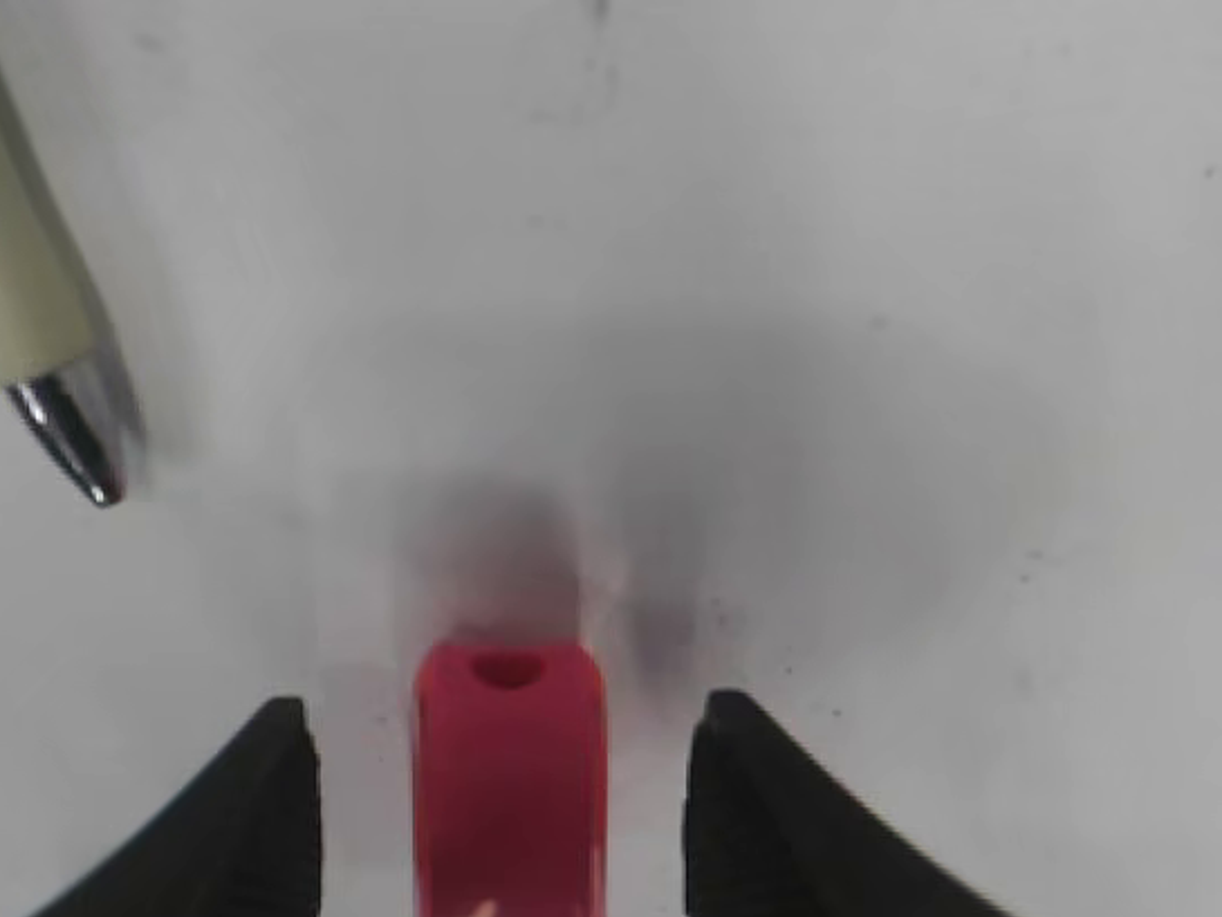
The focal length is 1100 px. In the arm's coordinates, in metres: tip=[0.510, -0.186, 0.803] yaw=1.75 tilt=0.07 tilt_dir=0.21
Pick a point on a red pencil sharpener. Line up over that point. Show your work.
Red pencil sharpener: pixel (505, 877)
Spot straight below the gripper: (498, 726)
Error right in the image ≈ 0.000 m
Error up in the image ≈ -0.004 m
Image right, in the arm's axes = (cos(yaw), sin(yaw)) = (cos(1.75), sin(1.75)) = (-0.178, 0.984)
Image up, in the arm's axes = (-sin(yaw), cos(yaw)) = (-0.984, -0.178)
Move = error right × image right + error up × image up = 0.000 × (-0.178, 0.984) + (-0.004) × (-0.984, -0.178) = (0.004, 0.001) m
New position = tip + move = (0.510, -0.186) + (0.004, 0.001) = (0.514, -0.185) m
Length of the move = √(0.004² + 0.001²) = 0.004 m
Already lined up (within 0.02 m)? 0.004 < 0.02, so yes
